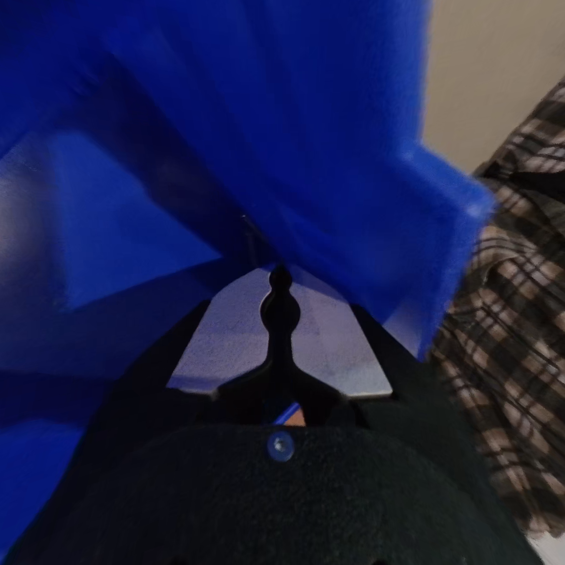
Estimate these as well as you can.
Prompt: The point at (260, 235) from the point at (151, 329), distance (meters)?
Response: 0.09

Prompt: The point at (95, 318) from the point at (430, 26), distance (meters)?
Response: 0.23

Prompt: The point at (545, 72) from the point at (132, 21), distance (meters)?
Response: 0.36

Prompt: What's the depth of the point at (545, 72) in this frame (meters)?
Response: 0.23

